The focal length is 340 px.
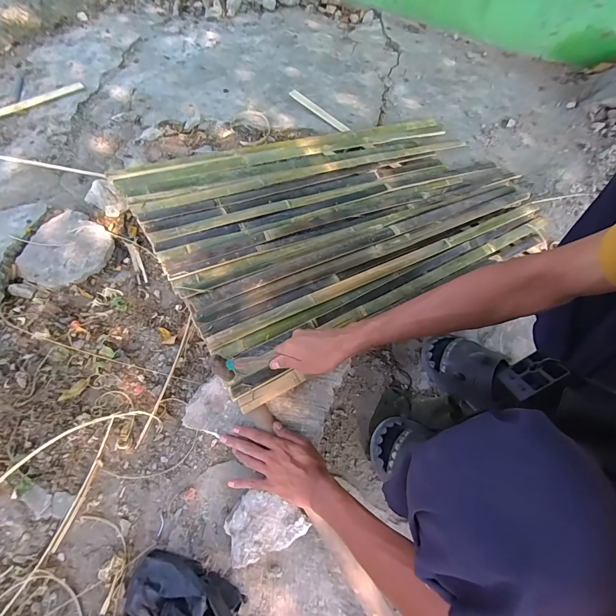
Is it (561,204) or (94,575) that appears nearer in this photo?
(94,575)

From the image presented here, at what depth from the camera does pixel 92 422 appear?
630 mm

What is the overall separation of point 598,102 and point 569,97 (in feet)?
0.339

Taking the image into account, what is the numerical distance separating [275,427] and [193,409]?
0.520ft

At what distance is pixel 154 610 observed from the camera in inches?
20.25

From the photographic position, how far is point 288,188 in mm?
887

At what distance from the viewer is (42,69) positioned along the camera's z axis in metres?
1.293

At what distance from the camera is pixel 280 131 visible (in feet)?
3.662

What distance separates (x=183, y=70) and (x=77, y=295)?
1072 millimetres

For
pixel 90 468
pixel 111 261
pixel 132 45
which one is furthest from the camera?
pixel 132 45

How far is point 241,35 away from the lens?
145.7 centimetres

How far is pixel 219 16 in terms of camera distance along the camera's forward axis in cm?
158.3

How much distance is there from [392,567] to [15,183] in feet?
4.246

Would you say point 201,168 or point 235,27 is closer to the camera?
point 201,168

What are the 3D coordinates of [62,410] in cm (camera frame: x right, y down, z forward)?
(-46.9, 19.6, 64.2)

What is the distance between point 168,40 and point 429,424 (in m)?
1.822

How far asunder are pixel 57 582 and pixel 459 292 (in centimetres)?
75.7

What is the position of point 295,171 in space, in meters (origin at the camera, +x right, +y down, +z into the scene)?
(-0.034, -0.373, 0.923)

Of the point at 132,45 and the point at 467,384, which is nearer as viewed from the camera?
the point at 467,384

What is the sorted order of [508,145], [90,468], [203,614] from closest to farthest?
[203,614], [90,468], [508,145]

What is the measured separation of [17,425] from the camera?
2.006 ft

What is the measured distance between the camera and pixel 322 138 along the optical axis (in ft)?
3.295

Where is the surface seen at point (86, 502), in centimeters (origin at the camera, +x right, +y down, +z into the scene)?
(-38.8, 34.0, 59.0)
